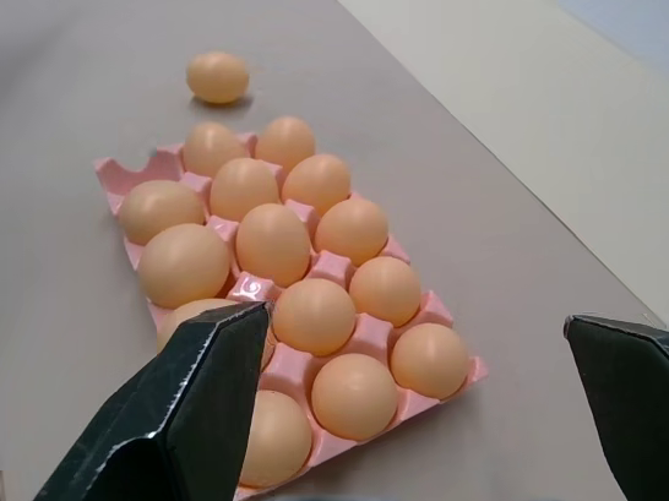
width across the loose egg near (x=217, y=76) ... 5.0 centimeters
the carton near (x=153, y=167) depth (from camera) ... 31.5 centimeters
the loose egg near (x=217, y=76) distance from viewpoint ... 38.8 centimeters
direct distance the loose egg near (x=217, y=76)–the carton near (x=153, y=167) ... 11.9 centimeters
